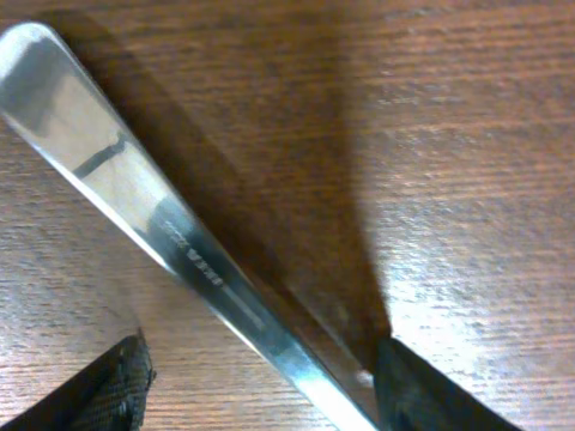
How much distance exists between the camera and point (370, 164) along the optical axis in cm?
8.4

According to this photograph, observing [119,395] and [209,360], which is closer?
[119,395]

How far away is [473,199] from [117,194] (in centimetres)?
7.6

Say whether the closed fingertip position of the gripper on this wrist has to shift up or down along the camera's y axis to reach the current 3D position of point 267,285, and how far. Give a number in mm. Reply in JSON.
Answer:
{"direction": "up", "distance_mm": 18}

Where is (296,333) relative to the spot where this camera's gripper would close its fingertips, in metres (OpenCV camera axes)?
(0.010, -0.006, 0.000)

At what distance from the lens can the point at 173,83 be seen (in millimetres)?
76

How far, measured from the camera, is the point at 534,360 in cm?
10.2

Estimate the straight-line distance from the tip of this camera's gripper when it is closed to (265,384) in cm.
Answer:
1.1

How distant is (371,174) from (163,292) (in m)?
0.055

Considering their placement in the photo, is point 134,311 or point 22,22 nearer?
point 22,22

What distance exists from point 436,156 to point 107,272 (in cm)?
7.8

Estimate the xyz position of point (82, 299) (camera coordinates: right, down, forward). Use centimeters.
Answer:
(-4.9, 2.0, 8.9)

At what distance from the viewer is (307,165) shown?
0.083 metres

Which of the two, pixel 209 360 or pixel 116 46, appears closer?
pixel 116 46

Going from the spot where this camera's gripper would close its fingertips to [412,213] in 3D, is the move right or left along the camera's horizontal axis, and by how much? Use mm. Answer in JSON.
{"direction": "right", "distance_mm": 35}

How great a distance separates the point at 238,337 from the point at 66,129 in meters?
0.060

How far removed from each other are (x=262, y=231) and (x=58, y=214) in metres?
0.046

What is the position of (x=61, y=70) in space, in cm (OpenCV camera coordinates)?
(-4.3, -2.8, 7.0)

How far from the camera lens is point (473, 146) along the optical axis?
0.084 m

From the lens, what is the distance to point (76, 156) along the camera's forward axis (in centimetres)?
7.4

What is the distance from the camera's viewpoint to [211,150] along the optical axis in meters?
0.081

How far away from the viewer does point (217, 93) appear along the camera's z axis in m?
0.077

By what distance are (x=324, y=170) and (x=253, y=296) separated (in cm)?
3.2

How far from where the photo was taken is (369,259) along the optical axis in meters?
0.090

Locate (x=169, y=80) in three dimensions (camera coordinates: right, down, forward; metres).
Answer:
(-0.024, -0.027, 0.076)
